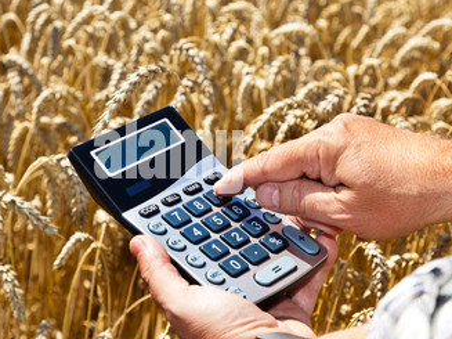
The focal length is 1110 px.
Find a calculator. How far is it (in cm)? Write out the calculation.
Pixel: (192, 212)
Edge pixels: (90, 140), (297, 281)
Size in the image = √((297 - 90)² + (281 - 140)²) = 250 px
Actual size ≈ 15.5 cm
Distance from the camera = focal length · actual size / size in the image = 1110 · 15.5 / 250 = 68.8 cm
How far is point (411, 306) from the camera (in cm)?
48.9
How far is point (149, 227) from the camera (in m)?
0.671
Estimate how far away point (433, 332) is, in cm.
47.9
